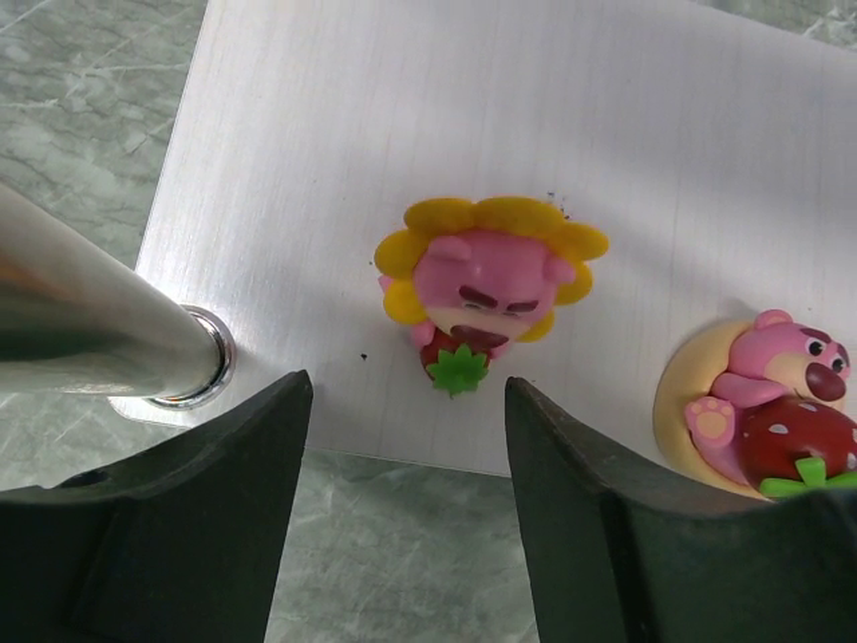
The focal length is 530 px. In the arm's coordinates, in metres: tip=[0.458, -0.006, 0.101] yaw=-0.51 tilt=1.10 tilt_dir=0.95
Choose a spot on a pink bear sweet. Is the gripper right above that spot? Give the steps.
Pink bear sweet: pixel (781, 358)
Spot straight below the gripper: (395, 392)
Gap right in the picture ≈ 0.113 m
Gap up in the picture ≈ 0.011 m
Picture right, in the arm's axes = (cos(yaw), sin(yaw)) = (cos(-0.51), sin(-0.51)) = (0.873, -0.488)
Picture up, in the arm's axes = (-sin(yaw), cos(yaw)) = (0.488, 0.873)
Move = gap right × picture right + gap up × picture up = 0.113 × (0.873, -0.488) + 0.011 × (0.488, 0.873) = (0.104, -0.046) m
Target = tip + move = (0.458, -0.006) + (0.104, -0.046) = (0.562, -0.052) m
Distance to move = √(0.104² + (-0.046)²) = 0.114 m
Lined up (within 0.02 m)? 0.114 ≥ 0.02, so no
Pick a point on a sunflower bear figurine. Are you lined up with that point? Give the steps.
Sunflower bear figurine: pixel (477, 275)
Spot straight below the gripper: (395, 392)
Gap right in the picture ≈ 0.008 m
Gap up in the picture ≈ 0.021 m
Picture right, in the arm's axes = (cos(yaw), sin(yaw)) = (cos(-0.51), sin(-0.51)) = (0.873, -0.488)
Picture up, in the arm's axes = (-sin(yaw), cos(yaw)) = (0.488, 0.873)
Move = gap right × picture right + gap up × picture up = 0.008 × (0.873, -0.488) + 0.021 × (0.488, 0.873) = (0.017, 0.014) m
Target = tip + move = (0.458, -0.006) + (0.017, 0.014) = (0.475, 0.008) m
Distance to move = √(0.017² + 0.014²) = 0.022 m
Lined up (within 0.02 m)? 0.022 ≥ 0.02, so no
